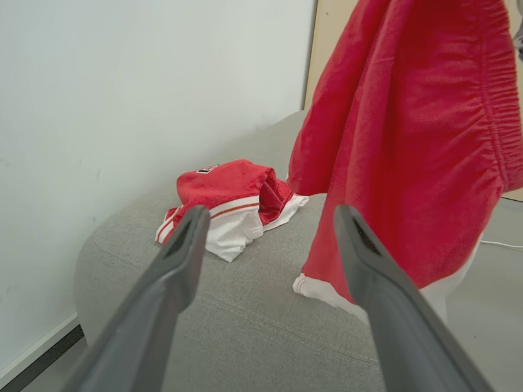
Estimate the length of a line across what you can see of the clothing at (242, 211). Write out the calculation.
Physical size ≈ 16.7 cm
Endpoints: (178, 194), (283, 223)
Size in pixels = √((283 - 178)² + (223 - 194)²) = 109 px
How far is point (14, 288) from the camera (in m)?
0.520
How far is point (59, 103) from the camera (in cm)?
51.6
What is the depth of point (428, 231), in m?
0.205
